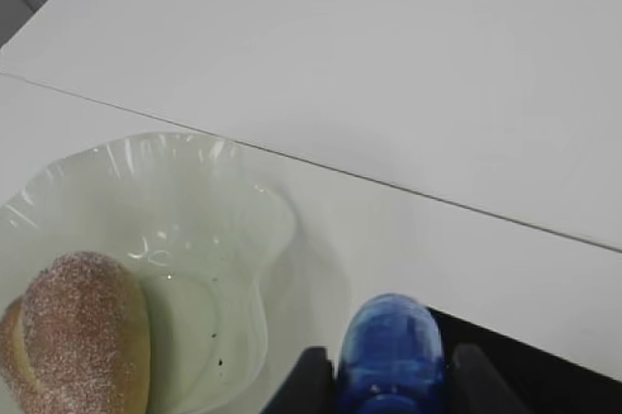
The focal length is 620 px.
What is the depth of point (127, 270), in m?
0.349
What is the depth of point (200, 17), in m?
0.538
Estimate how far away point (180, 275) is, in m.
0.374
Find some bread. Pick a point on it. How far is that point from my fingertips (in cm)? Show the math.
Where the fingertips would meet: at (386, 364), depth: about 12.1 cm
Bread: at (74, 339), depth: about 28.8 cm
Ahead = object depth - fingertip depth = 28.8 - 12.1 = 16.7 cm
Right of the fingertips: about -14.5 cm
Down from the fingertips: about 2.3 cm
Distance = sqrt(ahead^2 + right^2 + down^2) = sqrt(16.7^2 + (-14.5)^2 + 2.3^2) = 22.2 cm
